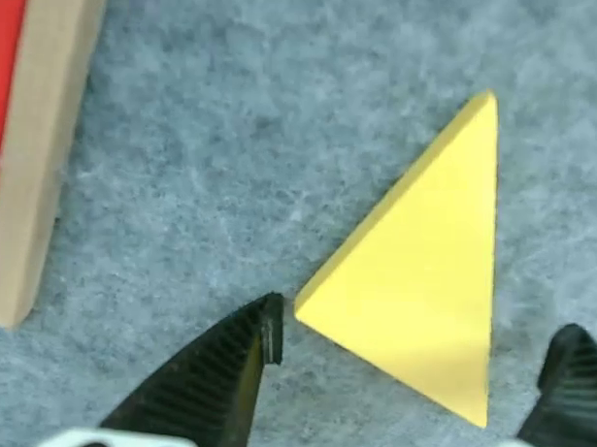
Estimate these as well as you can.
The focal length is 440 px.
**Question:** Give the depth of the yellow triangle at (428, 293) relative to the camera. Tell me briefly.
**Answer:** The range from the camera to the yellow triangle at (428, 293) is 11.0 cm.

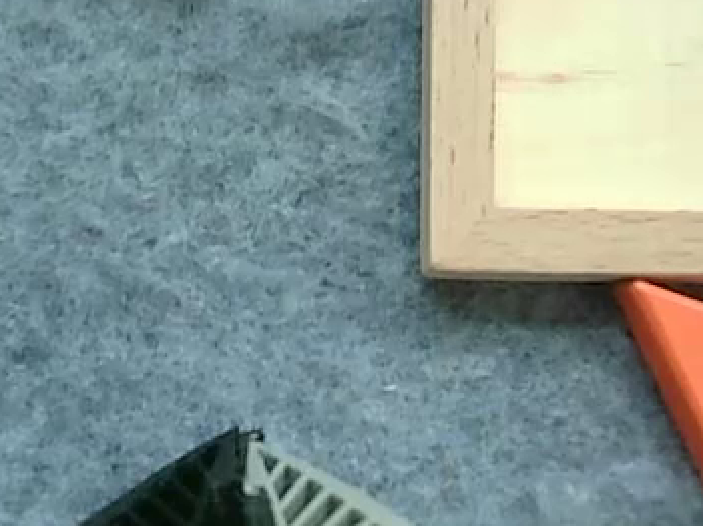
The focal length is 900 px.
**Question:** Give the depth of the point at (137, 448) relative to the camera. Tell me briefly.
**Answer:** The range from the camera to the point at (137, 448) is 13.1 cm.

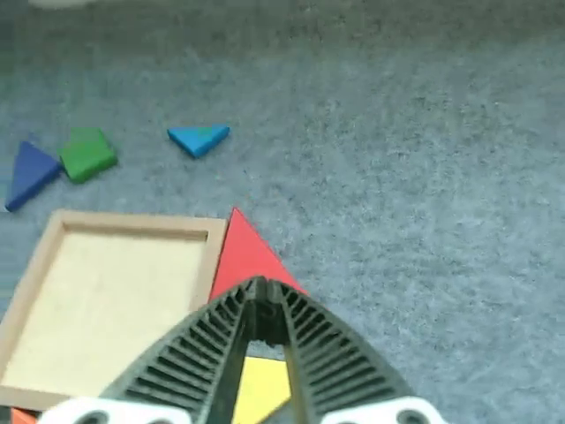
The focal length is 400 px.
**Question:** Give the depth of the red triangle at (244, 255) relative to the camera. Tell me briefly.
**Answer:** The range from the camera to the red triangle at (244, 255) is 24.3 cm.

